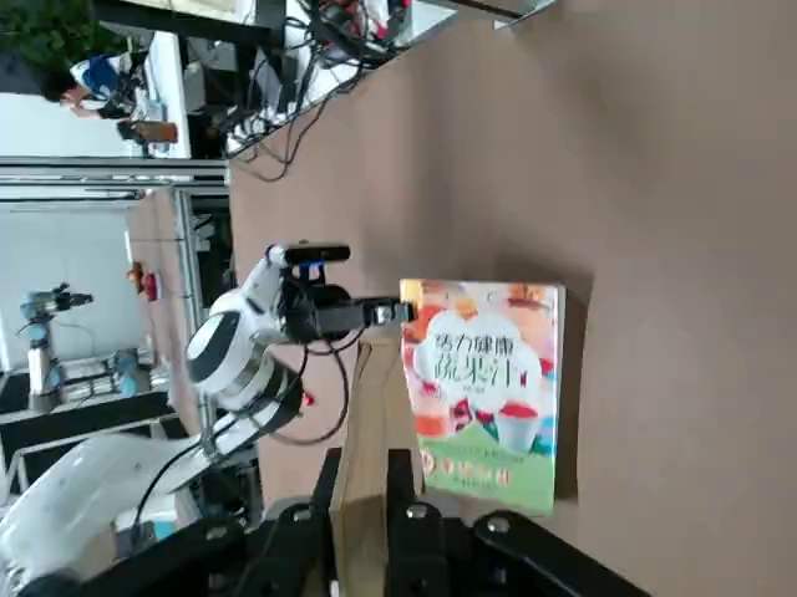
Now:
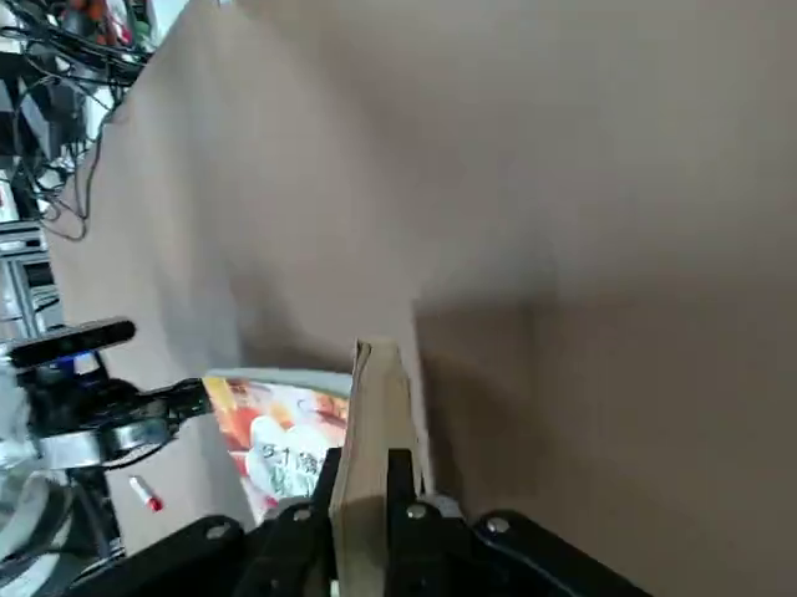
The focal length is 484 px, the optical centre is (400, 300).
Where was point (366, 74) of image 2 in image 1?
[612, 97]
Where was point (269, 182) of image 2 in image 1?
[504, 157]
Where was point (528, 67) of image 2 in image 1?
[741, 113]
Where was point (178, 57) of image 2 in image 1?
[433, 55]
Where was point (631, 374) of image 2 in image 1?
[774, 304]
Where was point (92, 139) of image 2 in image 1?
[312, 102]
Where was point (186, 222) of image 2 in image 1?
[408, 177]
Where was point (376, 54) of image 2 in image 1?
[624, 85]
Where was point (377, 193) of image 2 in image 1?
[603, 176]
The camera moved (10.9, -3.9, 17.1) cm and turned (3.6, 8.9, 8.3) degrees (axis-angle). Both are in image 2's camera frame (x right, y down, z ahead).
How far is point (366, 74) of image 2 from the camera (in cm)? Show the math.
Match in image 1: (612, 97)
Lens distortion: small
Without the rotation = (612, 97) rotated by (-3.6, -8.9, -8.3) degrees = (497, 120)
Shift in x = 497 - 366 = 131 px
Pixels from centre = 497 - 400 = 97 px
Depth = (focal length * move right - pixels from centre * move ahead) / shift = (484 * 10.9 - 97 * 17.1) / 131 = (5275.6 - 1658.7) / 131 = 3616.9 / 131 = 27.6 cm
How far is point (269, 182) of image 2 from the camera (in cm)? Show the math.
Match in image 1: (504, 157)
Lens distortion: small
Without the rotation = (504, 157) rotated by (-3.6, -8.9, -8.3) degrees = (408, 184)
Shift in x = 408 - 269 = 139 px
Pixels from centre = 408 - 400 = 8 px
Depth = (focal length * move right - pixels from centre * move ahead) / shift = (484 * 10.9 - 8 * 17.1) / 139 = (5275.6 - 136.8) / 139 = 5138.8 / 139 = 37.0 cm
